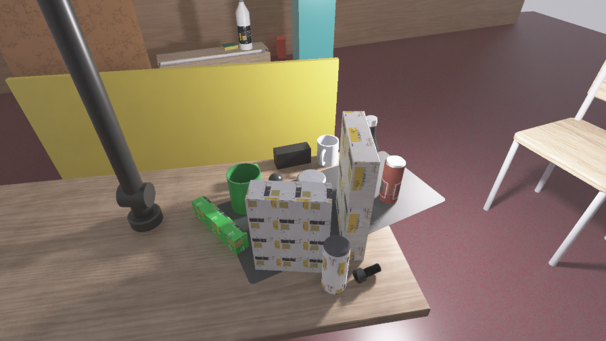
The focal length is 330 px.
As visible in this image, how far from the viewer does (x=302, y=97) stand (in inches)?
50.79

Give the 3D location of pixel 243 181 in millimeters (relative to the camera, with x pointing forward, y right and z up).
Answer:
(929, -167, -31)

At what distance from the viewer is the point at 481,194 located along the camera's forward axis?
6.074 feet

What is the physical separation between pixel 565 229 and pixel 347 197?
61.96 inches

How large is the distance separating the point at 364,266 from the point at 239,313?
292mm

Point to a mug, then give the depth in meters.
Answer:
[327, 151], 1.023 meters

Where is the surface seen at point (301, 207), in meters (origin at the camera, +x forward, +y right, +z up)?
(0.623, -0.003, -0.070)

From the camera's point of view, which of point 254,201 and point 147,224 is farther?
point 147,224

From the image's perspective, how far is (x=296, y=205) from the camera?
2.034 ft

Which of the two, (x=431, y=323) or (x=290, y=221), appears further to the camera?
(x=431, y=323)

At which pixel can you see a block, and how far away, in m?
(292,155), 1.034 m

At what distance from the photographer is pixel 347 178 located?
67.0cm

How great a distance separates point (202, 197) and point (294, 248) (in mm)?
321

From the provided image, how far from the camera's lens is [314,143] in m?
1.43

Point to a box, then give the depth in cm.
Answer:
(356,181), 62.5 cm

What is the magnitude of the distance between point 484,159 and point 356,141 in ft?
5.94

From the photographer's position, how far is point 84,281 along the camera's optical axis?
2.394ft

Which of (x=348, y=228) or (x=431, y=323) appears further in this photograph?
(x=431, y=323)

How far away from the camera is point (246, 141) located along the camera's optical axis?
4.494 ft

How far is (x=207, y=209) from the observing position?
839 millimetres
